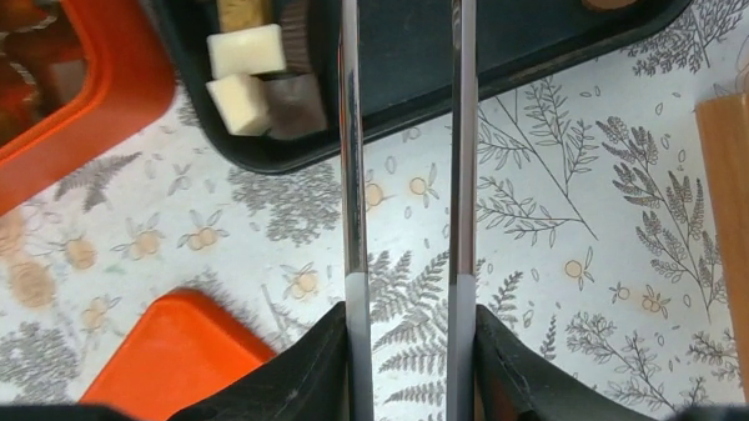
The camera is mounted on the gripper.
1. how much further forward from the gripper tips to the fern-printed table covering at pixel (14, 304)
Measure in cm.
Roughly 9.8 cm.
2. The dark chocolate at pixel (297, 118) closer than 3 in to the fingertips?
No.
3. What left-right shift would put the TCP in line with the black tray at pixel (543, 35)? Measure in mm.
Right: 61 mm.
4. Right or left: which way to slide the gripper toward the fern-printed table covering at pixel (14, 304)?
Left.
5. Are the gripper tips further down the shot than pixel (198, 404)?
No.
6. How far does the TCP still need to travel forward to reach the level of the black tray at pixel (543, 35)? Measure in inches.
Roughly 6.2 in.
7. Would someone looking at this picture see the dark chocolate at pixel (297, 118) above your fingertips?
Yes.
